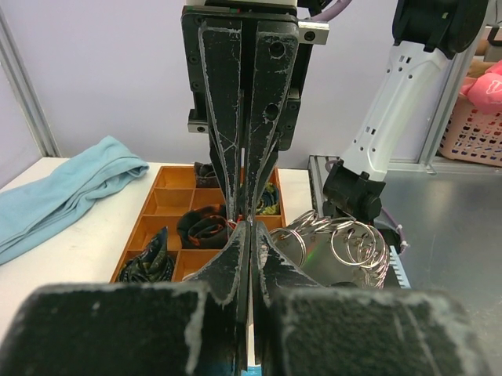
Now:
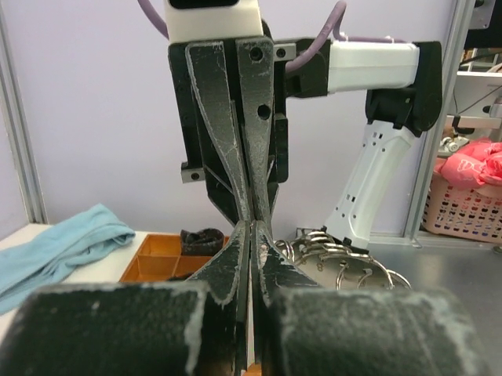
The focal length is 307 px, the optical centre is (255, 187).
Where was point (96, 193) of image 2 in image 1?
[103, 124]
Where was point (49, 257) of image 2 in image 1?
[69, 192]
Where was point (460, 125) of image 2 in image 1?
[496, 38]
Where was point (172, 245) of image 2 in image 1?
[187, 177]
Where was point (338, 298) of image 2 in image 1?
on the gripper
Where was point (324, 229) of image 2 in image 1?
[340, 162]
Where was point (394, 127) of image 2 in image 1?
[426, 49]
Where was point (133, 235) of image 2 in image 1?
[147, 167]
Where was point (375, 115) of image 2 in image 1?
[404, 34]
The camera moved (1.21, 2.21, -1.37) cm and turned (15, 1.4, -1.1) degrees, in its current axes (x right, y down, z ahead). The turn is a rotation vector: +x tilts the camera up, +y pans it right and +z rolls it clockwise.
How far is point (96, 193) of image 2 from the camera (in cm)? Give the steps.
Same point in image 1: (103, 124)
Lens distortion: small
Without the rotation = (103, 124) rotated by (-15, -1.4, 1.1) degrees = (97, 202)
Shift in y = 202 - 193 = 9 px, too small to triangulate
Depth ~ 83.1 cm
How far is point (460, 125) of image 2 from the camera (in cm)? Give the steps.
Same point in image 1: (496, 38)
Lens distortion: small
Without the rotation = (496, 38) rotated by (-15, -1.4, 1.1) degrees = (467, 134)
Shift in y = 134 - 125 = 9 px, too small to triangulate
Depth ~ 83.4 cm
